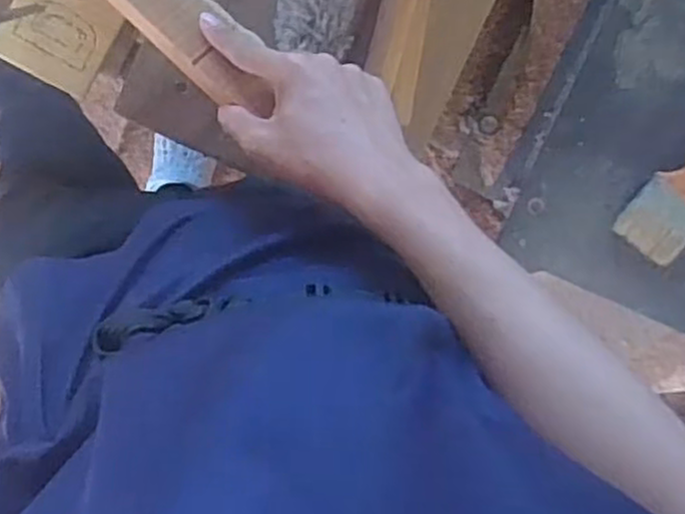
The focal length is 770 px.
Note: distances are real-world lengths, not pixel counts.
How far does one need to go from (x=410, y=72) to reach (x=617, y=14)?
0.24m

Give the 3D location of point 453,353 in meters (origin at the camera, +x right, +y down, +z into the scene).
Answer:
(0.059, 0.050, 0.451)

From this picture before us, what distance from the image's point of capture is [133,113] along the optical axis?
623 millimetres

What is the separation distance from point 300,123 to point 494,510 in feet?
0.80

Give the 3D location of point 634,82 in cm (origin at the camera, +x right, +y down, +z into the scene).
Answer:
(27.6, -17.1, 74.9)

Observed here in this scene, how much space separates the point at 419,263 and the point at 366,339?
0.07 meters

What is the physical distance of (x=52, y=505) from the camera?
0.35 meters

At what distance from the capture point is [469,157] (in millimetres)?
799

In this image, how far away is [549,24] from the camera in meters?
0.77

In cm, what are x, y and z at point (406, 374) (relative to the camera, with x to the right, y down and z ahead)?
(3.0, 5.7, 41.8)

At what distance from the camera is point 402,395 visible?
39.9 cm

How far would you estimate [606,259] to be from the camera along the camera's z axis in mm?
792

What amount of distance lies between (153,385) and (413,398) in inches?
4.98

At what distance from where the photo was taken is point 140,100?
24.37 inches

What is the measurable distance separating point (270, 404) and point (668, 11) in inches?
23.56

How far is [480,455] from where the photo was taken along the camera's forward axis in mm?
366

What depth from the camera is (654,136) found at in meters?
0.76
